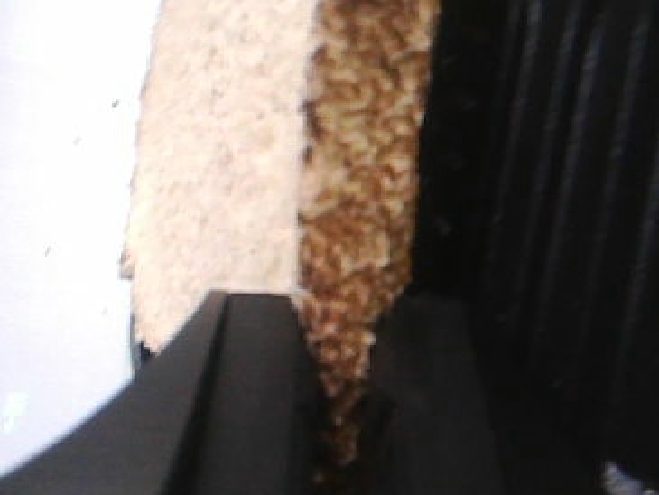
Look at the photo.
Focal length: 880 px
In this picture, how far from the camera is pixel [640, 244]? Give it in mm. 139 mm
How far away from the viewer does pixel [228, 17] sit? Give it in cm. 16.1 cm
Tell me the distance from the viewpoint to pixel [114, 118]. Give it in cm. 41.6 cm
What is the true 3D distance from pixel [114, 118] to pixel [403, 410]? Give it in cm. 35.1 cm
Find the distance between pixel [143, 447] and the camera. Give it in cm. 8.1 cm
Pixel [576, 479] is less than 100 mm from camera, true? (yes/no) Yes
